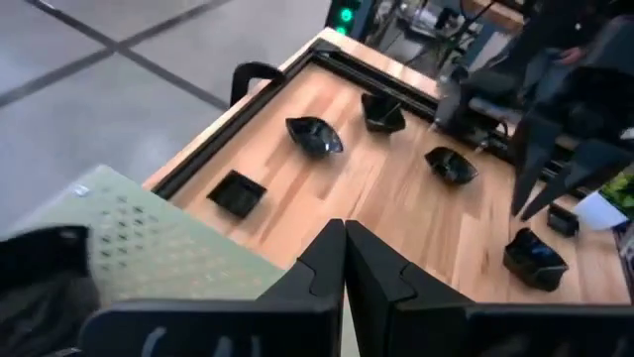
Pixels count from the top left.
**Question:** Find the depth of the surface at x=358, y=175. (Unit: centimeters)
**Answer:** 56

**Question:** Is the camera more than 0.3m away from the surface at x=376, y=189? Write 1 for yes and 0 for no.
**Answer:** 1

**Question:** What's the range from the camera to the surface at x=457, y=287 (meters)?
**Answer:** 0.47

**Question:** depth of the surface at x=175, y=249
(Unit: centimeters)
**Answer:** 25

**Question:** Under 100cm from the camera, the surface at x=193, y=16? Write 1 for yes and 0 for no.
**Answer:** 0

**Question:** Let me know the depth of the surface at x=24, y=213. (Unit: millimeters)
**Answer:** 1180

